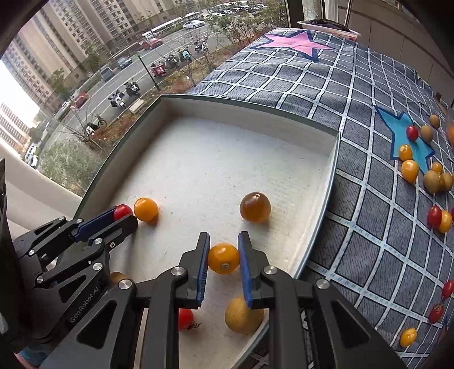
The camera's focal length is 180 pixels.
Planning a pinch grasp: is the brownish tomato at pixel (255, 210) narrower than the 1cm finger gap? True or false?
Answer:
False.
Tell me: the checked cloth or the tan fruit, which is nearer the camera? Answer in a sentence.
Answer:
Measured from the camera, the closer of the checked cloth and the tan fruit is the tan fruit.
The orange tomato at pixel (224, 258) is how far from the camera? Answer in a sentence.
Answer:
In this image, the depth of the orange tomato at pixel (224, 258) is roughly 10.3cm.
